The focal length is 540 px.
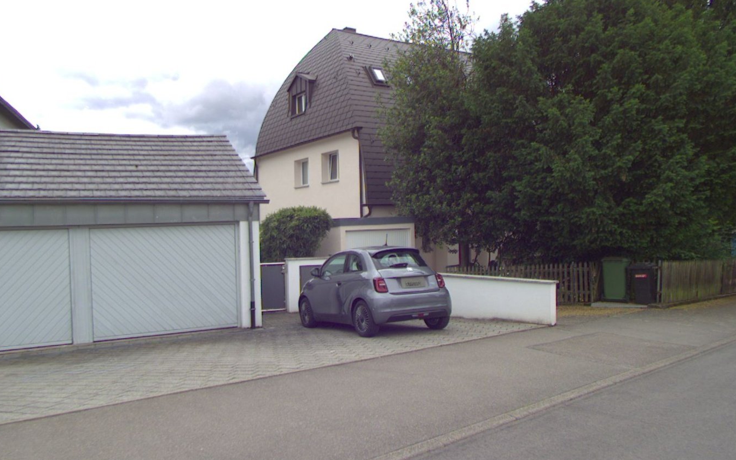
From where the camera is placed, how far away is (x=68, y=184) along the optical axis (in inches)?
379

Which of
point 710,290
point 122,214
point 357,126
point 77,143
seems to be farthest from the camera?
point 357,126

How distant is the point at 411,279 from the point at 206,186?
4.69 m

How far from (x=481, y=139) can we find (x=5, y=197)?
11.1 m

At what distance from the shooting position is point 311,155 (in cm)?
2294

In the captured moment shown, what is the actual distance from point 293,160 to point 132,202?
1458cm

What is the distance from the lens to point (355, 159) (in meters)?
20.2

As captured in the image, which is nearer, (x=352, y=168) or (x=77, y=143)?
(x=77, y=143)

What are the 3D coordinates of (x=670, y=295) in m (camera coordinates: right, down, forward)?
(6.74, 1.42, 13.16)

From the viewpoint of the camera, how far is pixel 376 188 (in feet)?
64.4

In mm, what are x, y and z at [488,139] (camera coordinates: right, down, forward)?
(3099, -2282, 14755)

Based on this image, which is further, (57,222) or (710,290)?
(710,290)

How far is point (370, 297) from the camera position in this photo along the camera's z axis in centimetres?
894

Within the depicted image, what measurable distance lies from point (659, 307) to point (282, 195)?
16658 millimetres

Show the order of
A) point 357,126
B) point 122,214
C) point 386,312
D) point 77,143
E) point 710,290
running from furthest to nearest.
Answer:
point 357,126 > point 710,290 > point 77,143 > point 122,214 > point 386,312

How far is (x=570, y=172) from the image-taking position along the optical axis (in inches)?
478

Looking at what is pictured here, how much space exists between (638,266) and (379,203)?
8.80 meters

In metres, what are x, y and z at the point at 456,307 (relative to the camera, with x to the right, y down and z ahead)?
(1.80, 1.56, 11.66)

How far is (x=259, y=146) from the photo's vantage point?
26828 mm

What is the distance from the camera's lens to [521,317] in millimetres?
10595

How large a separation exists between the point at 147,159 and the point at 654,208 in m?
11.2

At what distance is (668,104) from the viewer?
1244 centimetres

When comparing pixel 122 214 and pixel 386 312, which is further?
pixel 122 214
